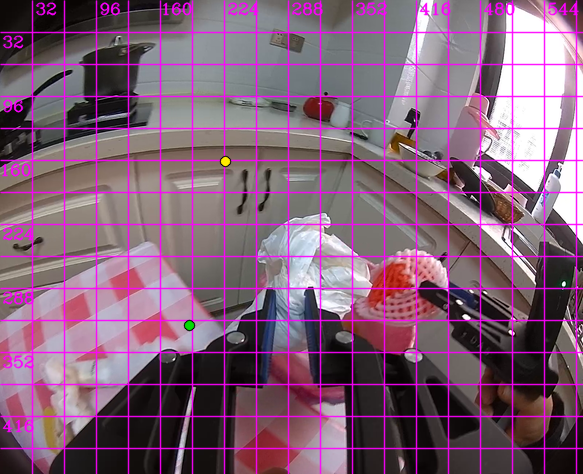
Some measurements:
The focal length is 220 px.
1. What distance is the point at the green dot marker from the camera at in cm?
The point at the green dot marker sits about 28.8 centimeters away.
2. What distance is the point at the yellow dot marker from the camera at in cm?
48.3 centimeters from the camera.
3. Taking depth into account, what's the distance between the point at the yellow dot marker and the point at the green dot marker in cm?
roughly 36.2 centimeters
